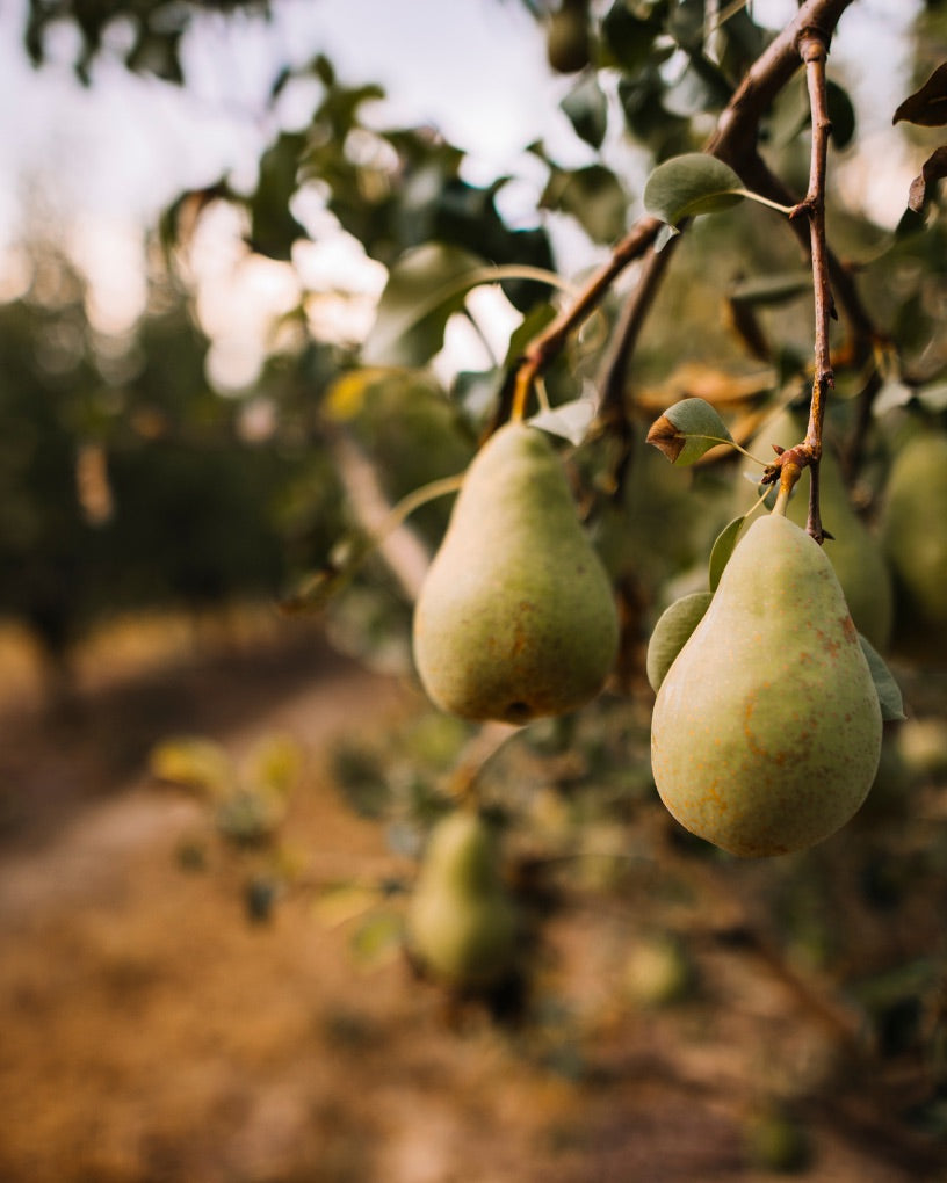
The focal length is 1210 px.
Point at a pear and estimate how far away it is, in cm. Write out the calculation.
Pixel: (767, 703)
Endpoints: (751, 854), (788, 521)
Size in the image = √((788 - 751)² + (854 - 521)²) = 335 px
Actual size ≈ 9.3 cm
Distance from the camera = focal length · actual size / size in the image = 1210 · 9.3 / 335 = 33.6 cm
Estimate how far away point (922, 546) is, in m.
0.48
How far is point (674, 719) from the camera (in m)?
0.34
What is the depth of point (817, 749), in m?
0.33
